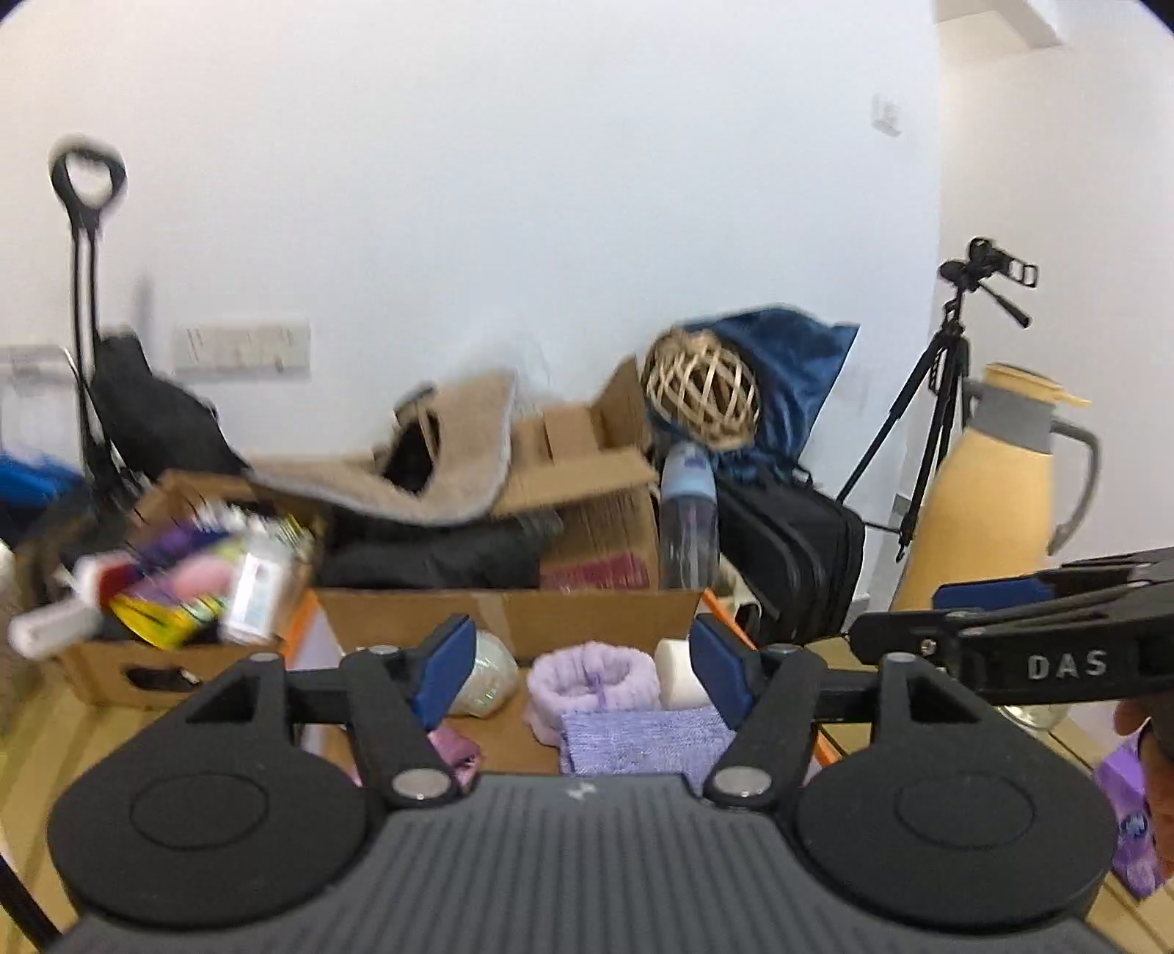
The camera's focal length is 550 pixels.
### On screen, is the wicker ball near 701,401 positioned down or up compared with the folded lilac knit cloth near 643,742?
up

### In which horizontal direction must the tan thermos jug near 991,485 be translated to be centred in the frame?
left

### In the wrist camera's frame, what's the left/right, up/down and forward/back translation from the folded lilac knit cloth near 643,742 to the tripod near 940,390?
25.3 in right / 13.7 in up / 22.0 in forward

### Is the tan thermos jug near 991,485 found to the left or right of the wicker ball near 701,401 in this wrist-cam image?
right

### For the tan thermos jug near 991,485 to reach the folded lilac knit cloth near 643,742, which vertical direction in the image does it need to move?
down

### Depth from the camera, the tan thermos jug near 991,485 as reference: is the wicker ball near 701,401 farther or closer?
farther

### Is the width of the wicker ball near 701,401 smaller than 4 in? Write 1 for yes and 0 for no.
0

